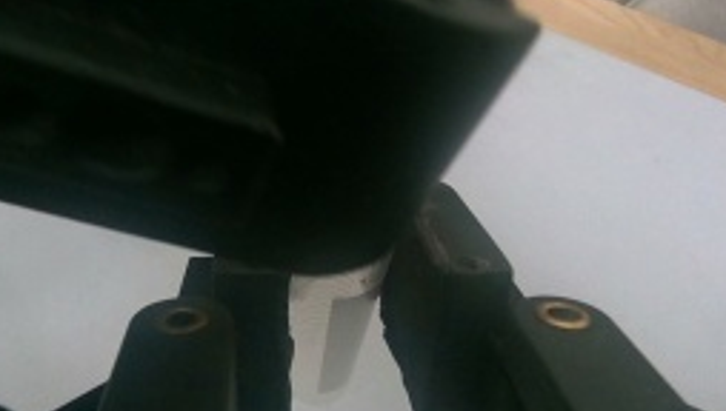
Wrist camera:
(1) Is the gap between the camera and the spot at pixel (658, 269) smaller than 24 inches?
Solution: Yes.
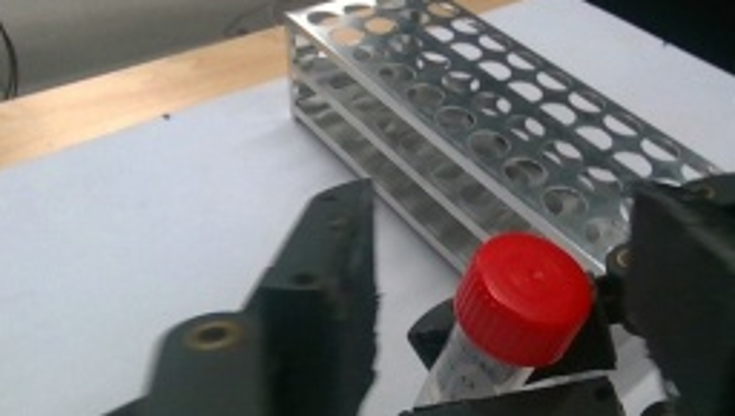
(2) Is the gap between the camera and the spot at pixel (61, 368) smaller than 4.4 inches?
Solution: No.
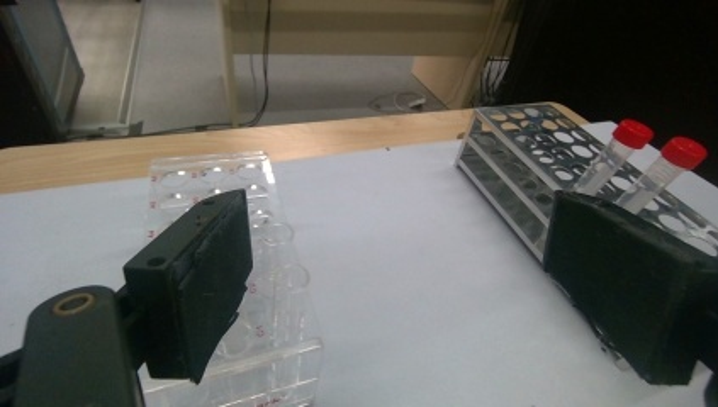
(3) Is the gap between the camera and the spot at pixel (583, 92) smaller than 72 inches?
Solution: Yes.
